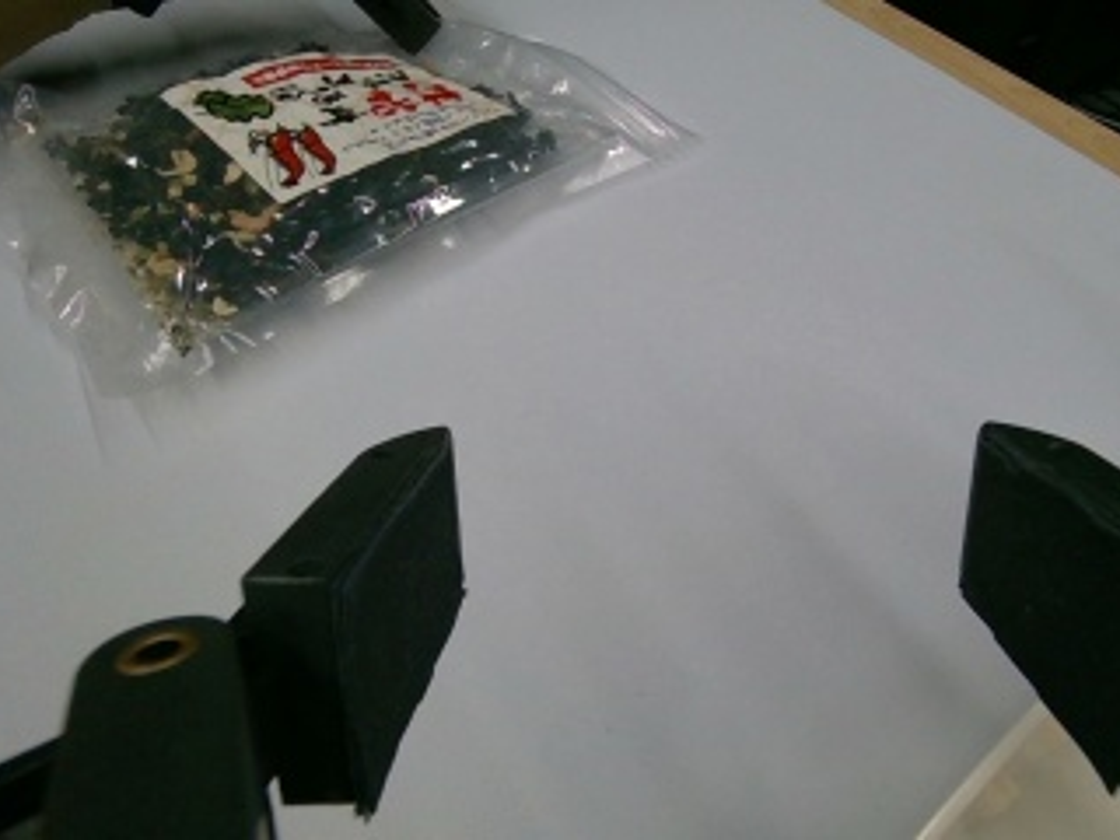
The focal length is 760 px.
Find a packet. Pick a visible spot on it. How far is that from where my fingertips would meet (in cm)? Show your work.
Where the fingertips would meet: pixel (706, 464), depth ≈ 11.2 cm
Packet: pixel (201, 176), depth ≈ 29.9 cm
Forward = object depth - fingertip depth = 29.9 - 11.2 = 18.7 cm
Right of the fingertips ≈ -18.5 cm
Down from the fingertips ≈ -10.3 cm
Distance = √(forward² + right² + down²) = √(18.7² + (-18.5)² + (-10.3)²) = 28.2 cm
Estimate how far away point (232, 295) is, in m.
0.276
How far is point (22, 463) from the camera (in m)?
0.246
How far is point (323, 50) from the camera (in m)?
0.371
